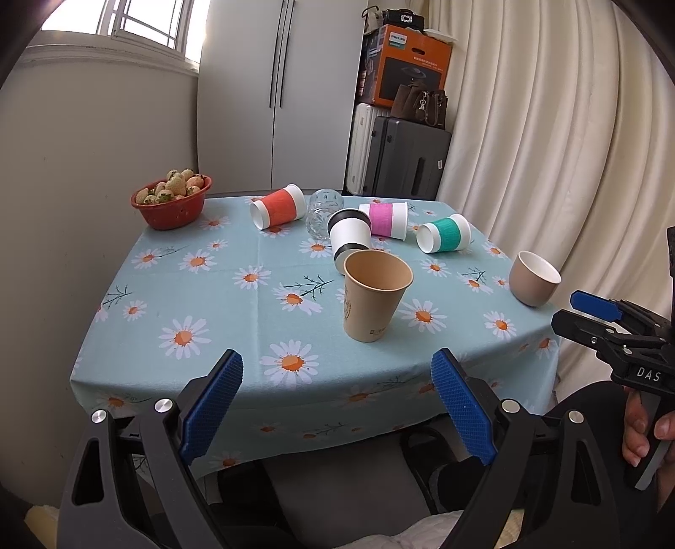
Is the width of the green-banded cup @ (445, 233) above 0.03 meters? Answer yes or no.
Yes
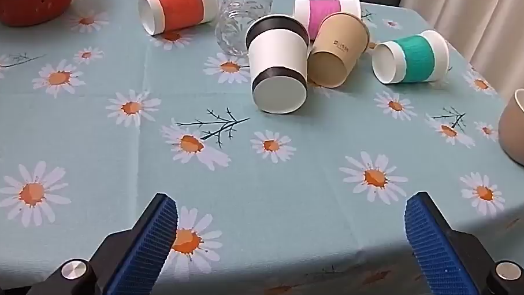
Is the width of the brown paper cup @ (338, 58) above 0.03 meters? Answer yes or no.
Yes
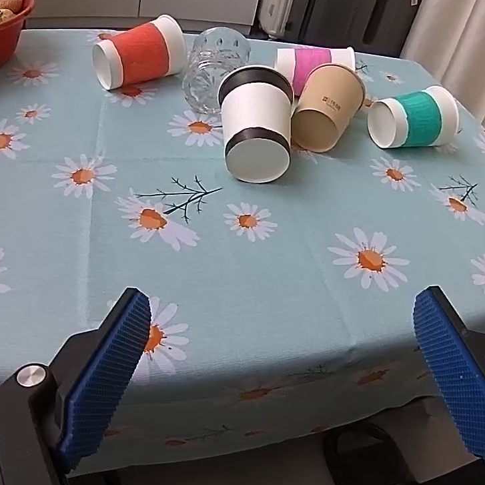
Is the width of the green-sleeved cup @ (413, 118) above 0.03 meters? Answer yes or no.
Yes
